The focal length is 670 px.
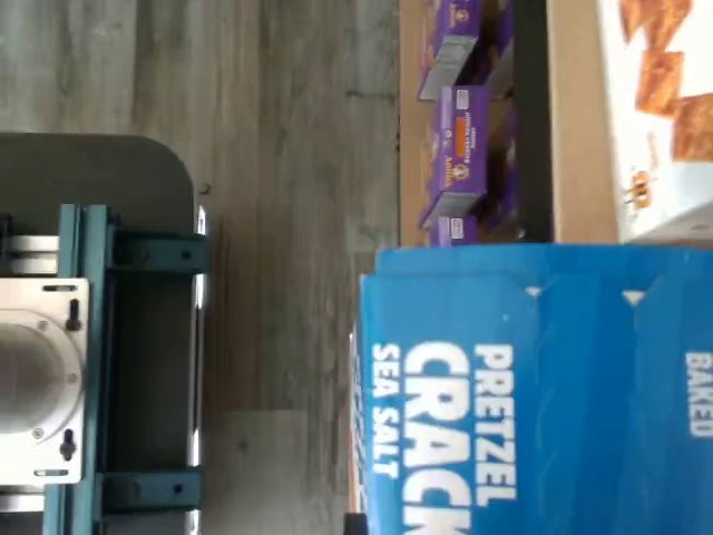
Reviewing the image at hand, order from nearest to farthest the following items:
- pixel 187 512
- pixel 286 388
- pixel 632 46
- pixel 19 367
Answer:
1. pixel 632 46
2. pixel 19 367
3. pixel 187 512
4. pixel 286 388

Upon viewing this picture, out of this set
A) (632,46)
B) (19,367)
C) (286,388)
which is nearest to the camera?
(632,46)

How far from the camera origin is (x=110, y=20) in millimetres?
1099

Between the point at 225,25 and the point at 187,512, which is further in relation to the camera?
the point at 225,25

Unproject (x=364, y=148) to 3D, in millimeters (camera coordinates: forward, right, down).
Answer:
(1102, -2, -215)

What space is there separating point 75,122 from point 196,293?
20.32 inches

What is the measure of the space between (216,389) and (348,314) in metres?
0.23

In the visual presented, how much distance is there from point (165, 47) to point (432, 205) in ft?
1.79

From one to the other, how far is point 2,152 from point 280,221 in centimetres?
43.8

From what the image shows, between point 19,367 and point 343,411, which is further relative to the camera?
point 343,411

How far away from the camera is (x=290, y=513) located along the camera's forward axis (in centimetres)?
99.6

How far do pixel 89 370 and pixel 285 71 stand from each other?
2.166ft

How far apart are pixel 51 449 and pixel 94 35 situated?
74.9 cm

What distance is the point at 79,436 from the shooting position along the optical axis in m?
0.61

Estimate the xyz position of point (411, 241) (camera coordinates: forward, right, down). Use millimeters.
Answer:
(1008, 69, -58)

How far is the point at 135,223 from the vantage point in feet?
2.34

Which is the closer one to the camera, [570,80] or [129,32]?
[570,80]

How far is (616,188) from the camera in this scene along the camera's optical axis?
34.5 cm

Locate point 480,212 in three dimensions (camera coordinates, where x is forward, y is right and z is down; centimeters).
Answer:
(100.4, 17.2, -10.1)

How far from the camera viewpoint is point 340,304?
3.461 feet

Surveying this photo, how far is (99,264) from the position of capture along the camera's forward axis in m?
0.64

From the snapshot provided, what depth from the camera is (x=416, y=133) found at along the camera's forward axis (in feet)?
3.41

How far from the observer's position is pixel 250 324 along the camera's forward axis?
1037 millimetres
